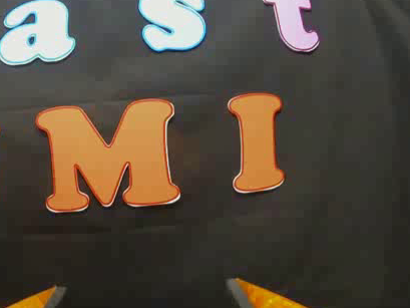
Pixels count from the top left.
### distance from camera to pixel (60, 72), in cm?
Around 85.9 centimeters.

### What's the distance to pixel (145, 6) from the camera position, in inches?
Maybe 36.3 inches.

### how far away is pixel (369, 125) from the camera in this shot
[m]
Its depth is about 1.073 meters.

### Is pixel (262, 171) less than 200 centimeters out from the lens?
yes

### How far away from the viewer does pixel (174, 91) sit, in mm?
Depth: 920 millimeters.

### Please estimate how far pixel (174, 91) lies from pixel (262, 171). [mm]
Approximately 372 millimeters.

